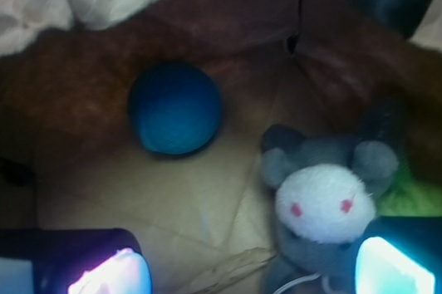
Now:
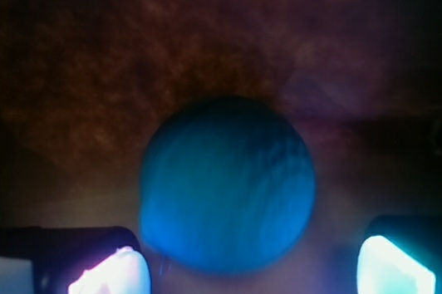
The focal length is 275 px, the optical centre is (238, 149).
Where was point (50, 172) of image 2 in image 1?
[66, 140]
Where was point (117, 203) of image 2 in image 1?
[115, 143]
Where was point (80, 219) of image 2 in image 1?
[96, 160]
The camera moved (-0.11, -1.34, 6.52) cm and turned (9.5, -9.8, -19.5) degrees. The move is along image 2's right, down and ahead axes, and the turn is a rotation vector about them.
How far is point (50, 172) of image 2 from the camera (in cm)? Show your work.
In image 1: (66, 140)
Lens distortion: too large to triangulate
Depth ≈ 8.4 cm
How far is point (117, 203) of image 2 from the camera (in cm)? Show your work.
In image 1: (115, 143)
Lens distortion: small
With the camera's turn undone = (115, 143) rotated by (-9.5, 9.8, 19.5) degrees = (168, 156)
Parallax in x = 168 - 117 = 51 px
Pixels from centre = 168 - 238 = -70 px
Depth = (focal length · move right - pixels from centre · move ahead) / parallax = (275 · (-0.11) - (-70) · 6.52) / 51 = (-30.25 - (-456.4)) / 51 = 426.15 / 51 = 8.4 cm
